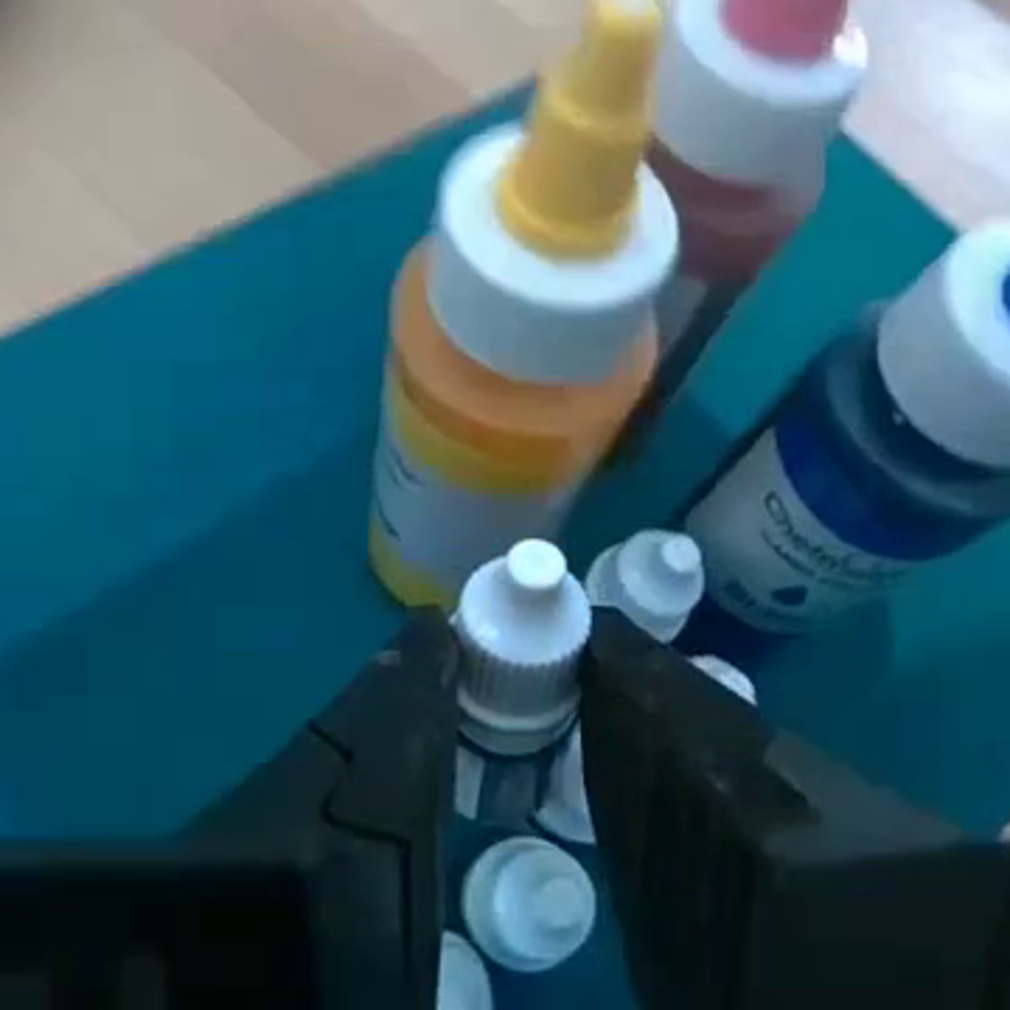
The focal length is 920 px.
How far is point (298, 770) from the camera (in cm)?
6.7
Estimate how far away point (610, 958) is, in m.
0.16
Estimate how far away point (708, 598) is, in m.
0.17
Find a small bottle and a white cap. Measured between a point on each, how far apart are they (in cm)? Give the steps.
Small bottle: pixel (916, 436), depth: about 11.7 cm
White cap: pixel (531, 893), depth: about 12.3 cm
Difference in the image plane: about 7.8 cm
Depth difference = 12.3 - 11.7 = 0.6 cm
Total distance = sqrt(difference in the image plane^2 + depth difference^2) = sqrt(7.8^2 + 0.6^2) = 7.8 cm
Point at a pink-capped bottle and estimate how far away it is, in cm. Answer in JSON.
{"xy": [761, 60], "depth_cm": 11.6}
